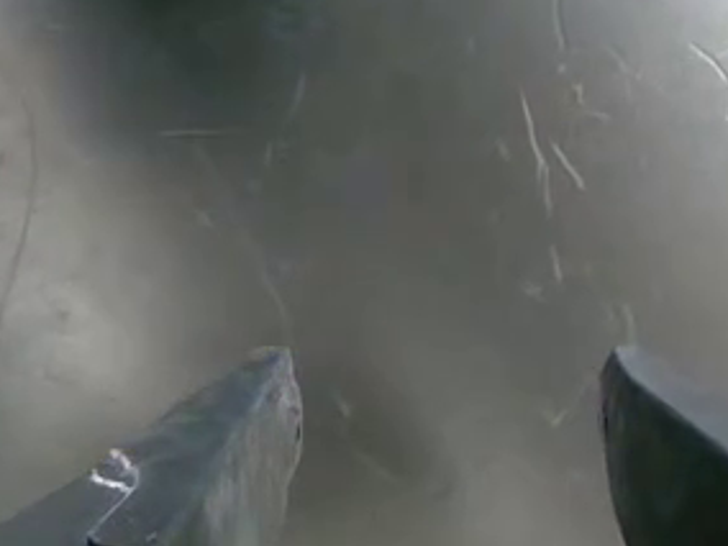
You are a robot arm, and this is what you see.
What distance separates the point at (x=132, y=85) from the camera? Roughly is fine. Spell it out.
Two hundred fifty millimetres.
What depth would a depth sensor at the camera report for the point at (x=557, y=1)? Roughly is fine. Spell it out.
Two hundred seventy-two millimetres.
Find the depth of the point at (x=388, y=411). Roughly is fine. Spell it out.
Two hundred forty-five millimetres.
